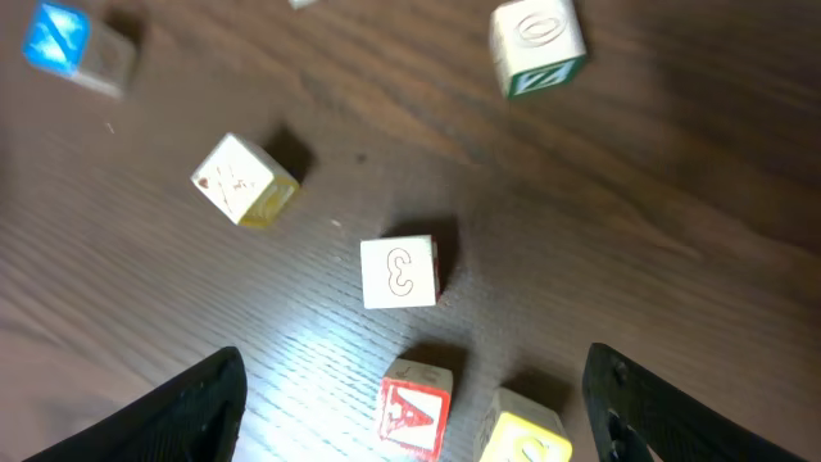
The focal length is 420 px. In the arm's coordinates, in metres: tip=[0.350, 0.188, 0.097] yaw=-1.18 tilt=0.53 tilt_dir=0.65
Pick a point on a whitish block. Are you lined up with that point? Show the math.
Whitish block: at (400, 280)
Spot straight below the gripper: (440, 319)
Offset right in the picture ≈ -0.014 m
Offset up in the picture ≈ 0.020 m
Picture right, in the arm's axes = (cos(yaw), sin(yaw)) = (cos(-1.18), sin(-1.18)) = (0.381, -0.925)
Picture up, in the arm's axes = (-sin(yaw), cos(yaw)) = (0.925, 0.381)
Move = offset right * picture right + offset up * picture up = -0.014 * (0.381, -0.925) + 0.020 * (0.925, 0.381) = (0.013, 0.021) m
New position = tip + move = (0.350, 0.188) + (0.013, 0.021) = (0.363, 0.209) m
Distance to move = sqrt(0.013^2 + 0.021^2) = 0.025 m
Lined up (within 0.02 m)? 0.025 >= 0.02, so no
